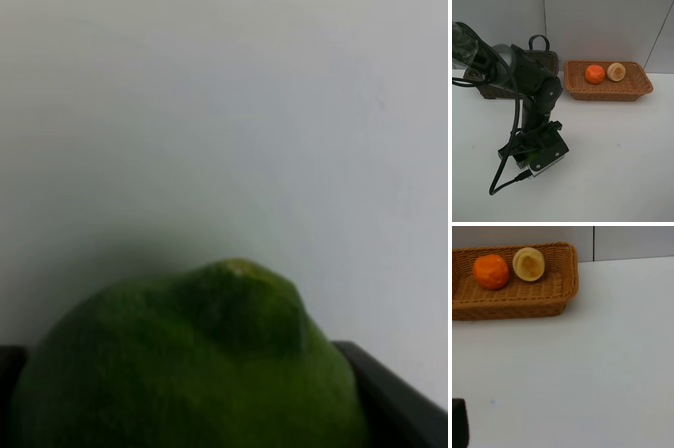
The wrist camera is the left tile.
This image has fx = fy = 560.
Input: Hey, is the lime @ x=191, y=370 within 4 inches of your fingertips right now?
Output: yes
